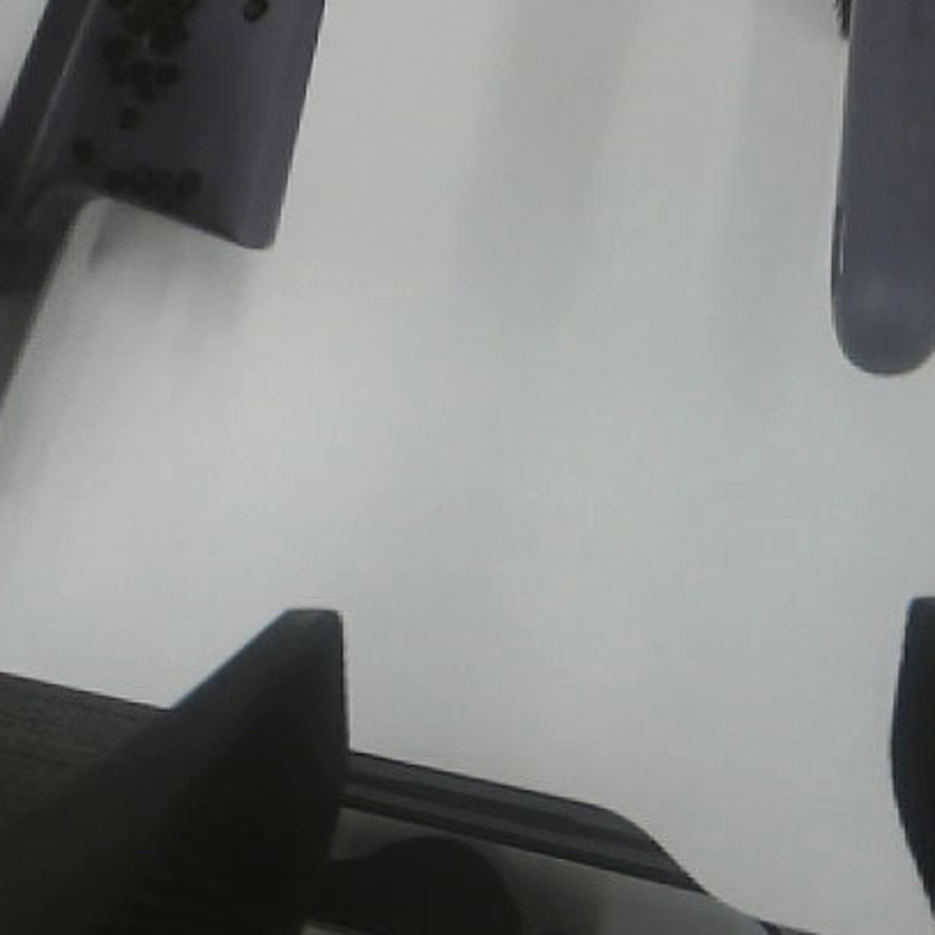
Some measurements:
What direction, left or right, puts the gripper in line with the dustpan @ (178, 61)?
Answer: Left.
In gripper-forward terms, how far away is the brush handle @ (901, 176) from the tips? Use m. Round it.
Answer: Approx. 0.16 m.
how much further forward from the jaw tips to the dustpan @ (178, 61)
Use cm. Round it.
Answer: Approx. 38 cm.
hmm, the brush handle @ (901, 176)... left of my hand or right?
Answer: Right.
